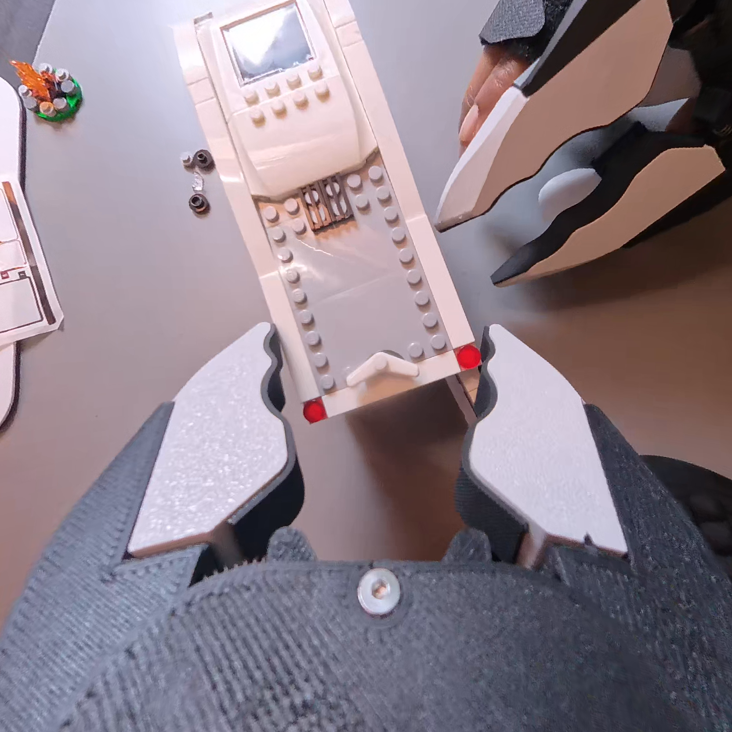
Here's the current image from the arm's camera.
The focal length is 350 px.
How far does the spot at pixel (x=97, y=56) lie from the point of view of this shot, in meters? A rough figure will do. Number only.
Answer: 0.22
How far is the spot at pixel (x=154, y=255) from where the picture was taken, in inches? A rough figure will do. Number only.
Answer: 8
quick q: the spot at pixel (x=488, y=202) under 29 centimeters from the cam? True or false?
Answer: true
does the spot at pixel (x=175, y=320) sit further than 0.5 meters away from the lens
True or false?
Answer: false
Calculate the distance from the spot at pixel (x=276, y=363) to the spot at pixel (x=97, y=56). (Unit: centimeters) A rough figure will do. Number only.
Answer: 27
